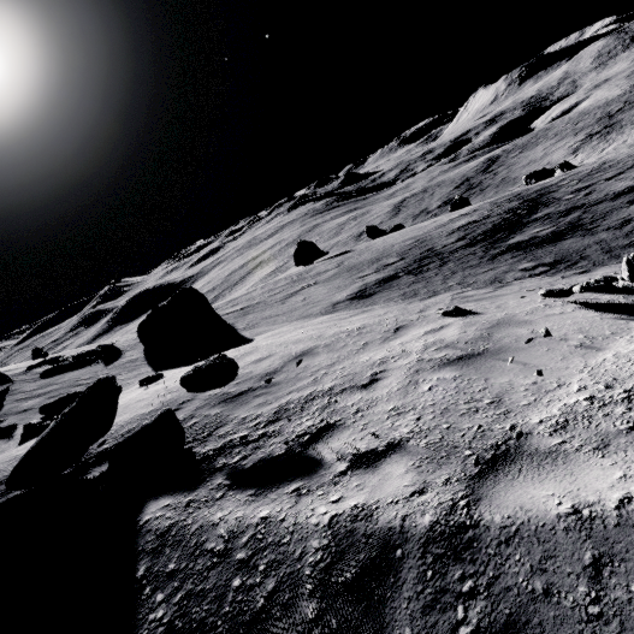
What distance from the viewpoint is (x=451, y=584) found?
227 centimetres

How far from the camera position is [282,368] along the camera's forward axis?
8.08m

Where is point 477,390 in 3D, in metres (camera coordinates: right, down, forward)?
(1.89, 0.86, 4.41)

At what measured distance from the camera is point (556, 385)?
4.09 m

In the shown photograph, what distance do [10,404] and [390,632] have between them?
15224 mm

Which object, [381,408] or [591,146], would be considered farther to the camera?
[591,146]

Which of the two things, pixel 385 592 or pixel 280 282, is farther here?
pixel 280 282

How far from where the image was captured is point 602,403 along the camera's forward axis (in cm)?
328

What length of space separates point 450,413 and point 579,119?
86.3 metres

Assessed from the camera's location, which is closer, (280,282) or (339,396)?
(339,396)

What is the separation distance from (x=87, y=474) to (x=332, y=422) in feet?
13.3

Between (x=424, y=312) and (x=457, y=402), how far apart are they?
5.12 metres

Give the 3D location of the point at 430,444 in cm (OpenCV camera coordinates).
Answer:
(108, 120, 358)

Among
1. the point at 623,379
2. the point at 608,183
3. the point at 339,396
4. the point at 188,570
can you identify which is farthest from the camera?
the point at 608,183

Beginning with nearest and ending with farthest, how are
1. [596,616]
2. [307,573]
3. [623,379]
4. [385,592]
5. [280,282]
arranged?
[596,616] < [385,592] < [307,573] < [623,379] < [280,282]

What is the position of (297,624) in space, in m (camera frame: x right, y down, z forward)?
(-0.12, 2.02, 2.55)

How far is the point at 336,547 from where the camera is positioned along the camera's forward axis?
2828 millimetres

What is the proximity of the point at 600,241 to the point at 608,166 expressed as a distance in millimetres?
12431

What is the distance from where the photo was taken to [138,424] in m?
7.53

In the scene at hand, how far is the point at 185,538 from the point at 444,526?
7.85 feet

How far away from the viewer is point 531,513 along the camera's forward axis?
230cm

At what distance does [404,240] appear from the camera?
75.2ft

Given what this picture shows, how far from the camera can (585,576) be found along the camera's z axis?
6.35 ft
